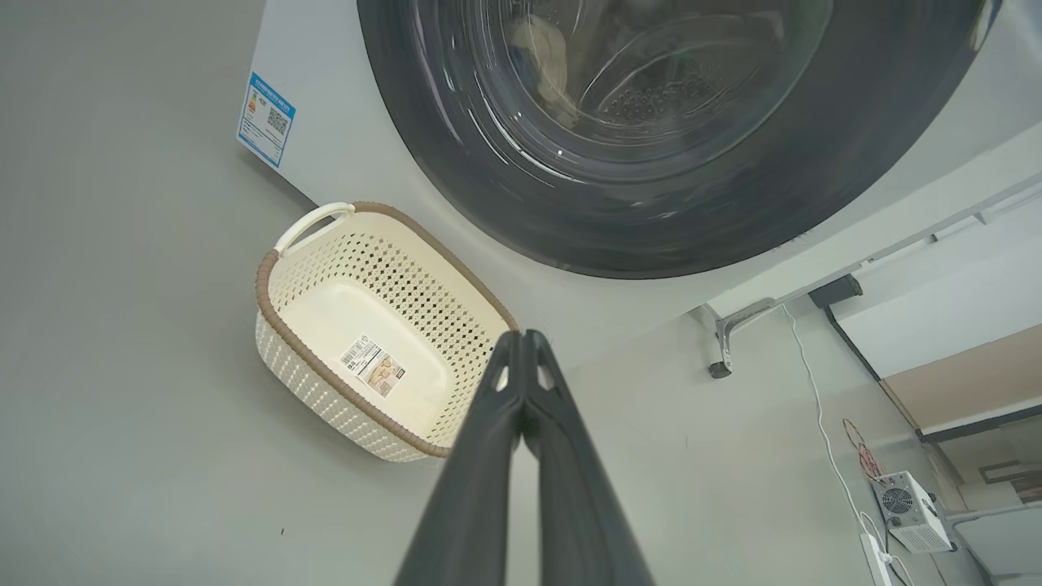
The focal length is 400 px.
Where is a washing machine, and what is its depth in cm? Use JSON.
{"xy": [628, 145], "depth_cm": 42.6}
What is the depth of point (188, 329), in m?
0.423
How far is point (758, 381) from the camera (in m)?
1.423
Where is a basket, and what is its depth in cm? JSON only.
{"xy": [381, 322], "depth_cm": 56.7}
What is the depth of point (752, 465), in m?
1.074
